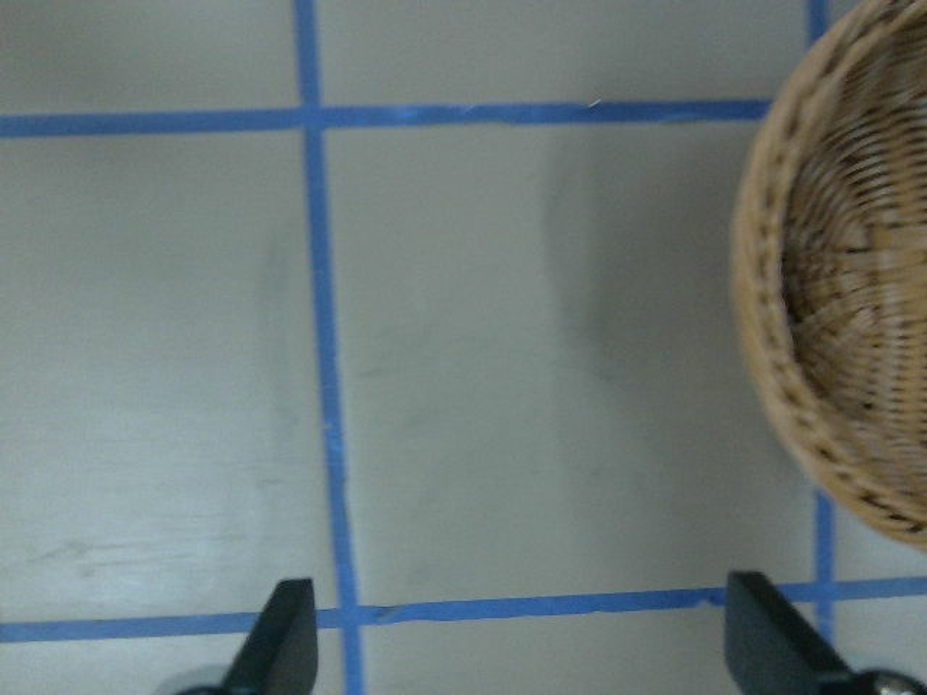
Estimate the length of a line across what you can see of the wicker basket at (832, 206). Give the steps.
True span ~ 17.4 cm
Opposite edges: (829, 32), (829, 491)
Span in pixels = 491 - 32 = 459 px
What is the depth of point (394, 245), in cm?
31.0
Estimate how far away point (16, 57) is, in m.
0.295
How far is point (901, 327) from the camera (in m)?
0.311
